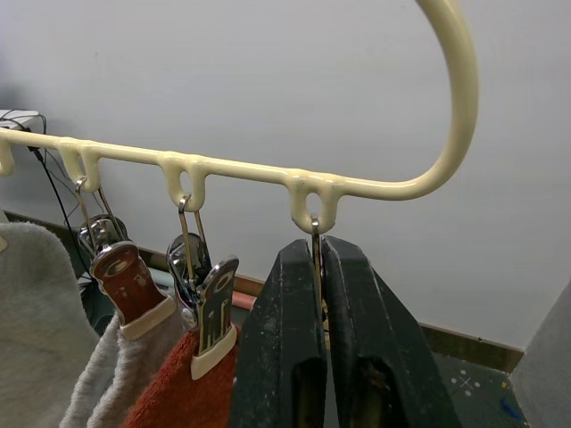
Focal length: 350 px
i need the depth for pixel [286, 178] 0.106 meters
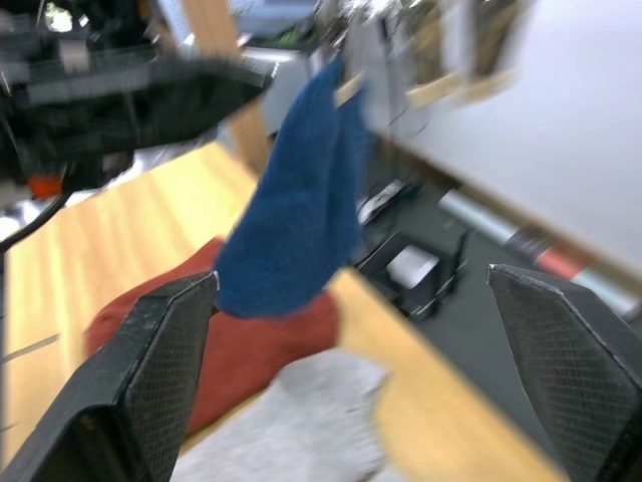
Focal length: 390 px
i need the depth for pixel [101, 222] 0.472 meters
